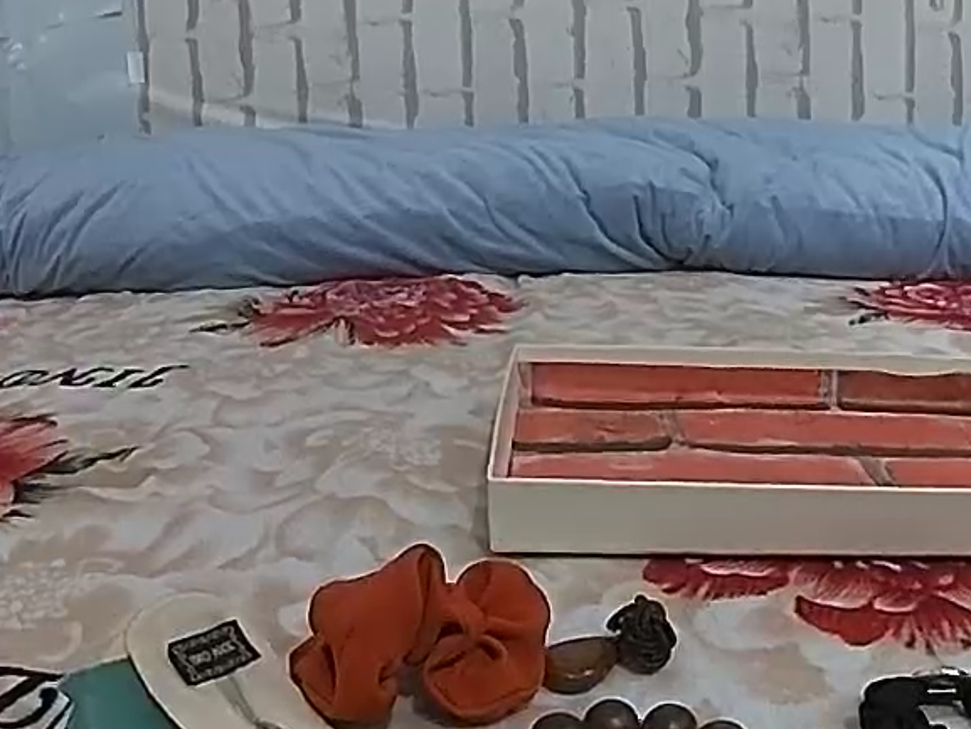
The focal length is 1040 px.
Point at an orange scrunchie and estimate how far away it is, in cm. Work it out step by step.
Location: (470, 637)
Opposite edges: (418, 546), (420, 694)
Size in the image = √((420 - 418)² + (694 - 546)²) = 148 px
Physical size ≈ 5.0 cm
Distance from the camera = focal length × physical size / size in the image = 1040 × 5.0 / 148 = 35.1 cm
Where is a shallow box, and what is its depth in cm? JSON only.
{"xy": [620, 448], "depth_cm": 59.0}
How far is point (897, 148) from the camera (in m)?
1.089
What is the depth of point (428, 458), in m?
0.581
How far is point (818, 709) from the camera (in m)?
0.357
